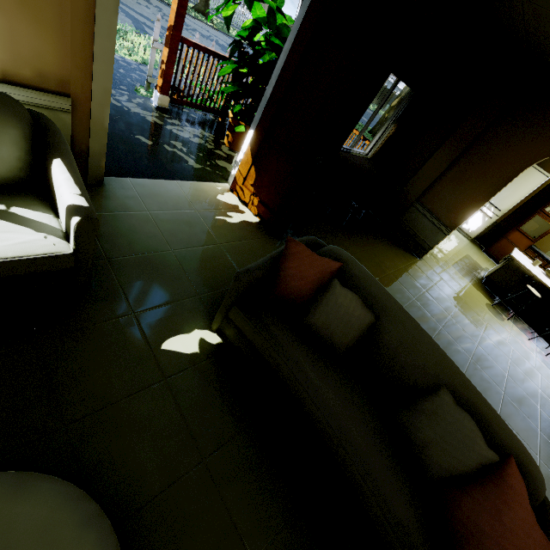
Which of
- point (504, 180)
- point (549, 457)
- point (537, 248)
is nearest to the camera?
point (549, 457)

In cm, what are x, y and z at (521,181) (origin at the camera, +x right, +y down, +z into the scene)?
(630, -238, 703)

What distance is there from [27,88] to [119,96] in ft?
7.84

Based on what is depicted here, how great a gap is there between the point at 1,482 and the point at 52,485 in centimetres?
15

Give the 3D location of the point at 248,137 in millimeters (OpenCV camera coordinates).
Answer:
(-304, -1600, 3189)

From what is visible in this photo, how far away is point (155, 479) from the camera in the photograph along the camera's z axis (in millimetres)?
1355

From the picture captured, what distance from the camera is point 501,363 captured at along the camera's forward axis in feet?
12.9

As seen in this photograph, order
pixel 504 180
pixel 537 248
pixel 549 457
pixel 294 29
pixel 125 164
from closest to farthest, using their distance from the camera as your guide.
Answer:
pixel 294 29 < pixel 125 164 < pixel 549 457 < pixel 504 180 < pixel 537 248

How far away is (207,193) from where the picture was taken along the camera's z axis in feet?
10.5

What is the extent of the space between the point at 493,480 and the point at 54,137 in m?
2.89

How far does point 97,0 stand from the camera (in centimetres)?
162

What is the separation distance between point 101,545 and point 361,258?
3.76m

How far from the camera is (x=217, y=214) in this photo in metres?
3.03

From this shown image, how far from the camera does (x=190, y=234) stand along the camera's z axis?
2615 mm

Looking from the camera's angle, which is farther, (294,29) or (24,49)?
(294,29)

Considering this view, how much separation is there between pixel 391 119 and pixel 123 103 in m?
4.03

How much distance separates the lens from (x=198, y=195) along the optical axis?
10.1 feet

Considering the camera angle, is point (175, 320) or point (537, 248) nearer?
point (175, 320)

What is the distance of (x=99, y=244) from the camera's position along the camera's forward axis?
81.5 inches

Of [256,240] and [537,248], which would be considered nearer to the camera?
[256,240]

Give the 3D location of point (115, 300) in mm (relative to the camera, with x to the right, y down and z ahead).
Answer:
(-1072, 171, 1850)

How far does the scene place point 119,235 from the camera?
87.1 inches

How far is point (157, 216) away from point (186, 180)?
32.7 inches
